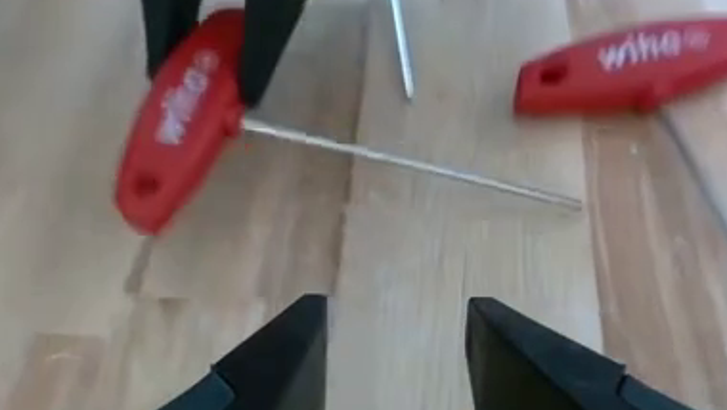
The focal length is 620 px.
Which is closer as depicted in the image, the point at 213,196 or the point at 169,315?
the point at 169,315

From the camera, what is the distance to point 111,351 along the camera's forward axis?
0.550 feet

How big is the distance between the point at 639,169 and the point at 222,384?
0.489ft

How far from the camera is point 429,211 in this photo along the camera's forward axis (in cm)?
18.1

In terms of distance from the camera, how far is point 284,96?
0.211m

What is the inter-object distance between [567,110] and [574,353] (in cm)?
12.1

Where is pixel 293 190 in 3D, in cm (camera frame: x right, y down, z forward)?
(-2.2, -0.4, 19.0)

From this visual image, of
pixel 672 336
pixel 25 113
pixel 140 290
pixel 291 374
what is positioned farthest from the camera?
pixel 25 113

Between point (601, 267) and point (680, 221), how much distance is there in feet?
0.086

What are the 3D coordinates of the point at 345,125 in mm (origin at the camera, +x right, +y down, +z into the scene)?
(-6, -26, 201)

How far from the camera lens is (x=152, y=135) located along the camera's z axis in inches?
6.49

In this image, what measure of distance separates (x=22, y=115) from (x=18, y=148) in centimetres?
1.6

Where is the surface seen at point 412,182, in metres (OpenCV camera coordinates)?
(0.014, -0.007, 0.187)

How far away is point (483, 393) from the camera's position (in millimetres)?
96

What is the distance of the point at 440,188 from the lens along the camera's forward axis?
0.606 feet

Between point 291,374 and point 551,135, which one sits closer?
point 291,374

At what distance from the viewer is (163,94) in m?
0.170

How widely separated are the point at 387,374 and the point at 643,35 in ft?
0.412

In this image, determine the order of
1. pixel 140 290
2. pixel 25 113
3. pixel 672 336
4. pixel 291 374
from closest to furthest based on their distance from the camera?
pixel 291 374
pixel 672 336
pixel 140 290
pixel 25 113

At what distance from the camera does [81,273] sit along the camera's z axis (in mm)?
182

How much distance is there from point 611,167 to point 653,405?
5.00 inches

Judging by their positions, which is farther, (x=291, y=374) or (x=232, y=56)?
(x=232, y=56)

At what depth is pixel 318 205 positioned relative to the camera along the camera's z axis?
186 millimetres
